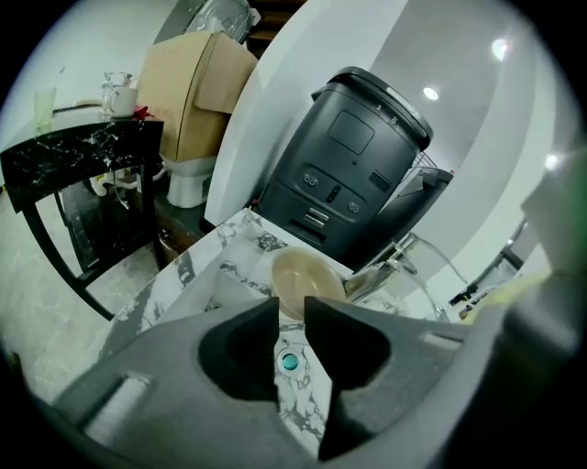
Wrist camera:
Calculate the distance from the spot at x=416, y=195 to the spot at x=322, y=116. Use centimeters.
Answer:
Straight line: 68.3 cm.
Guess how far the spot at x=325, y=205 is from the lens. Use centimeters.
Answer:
Maybe 60.5 cm.
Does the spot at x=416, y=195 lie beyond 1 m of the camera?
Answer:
No
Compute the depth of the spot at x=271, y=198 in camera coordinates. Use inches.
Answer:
Around 25.7 in.
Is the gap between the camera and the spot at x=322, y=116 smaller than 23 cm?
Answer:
No
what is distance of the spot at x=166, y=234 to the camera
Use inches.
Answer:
That's 23.7 in.
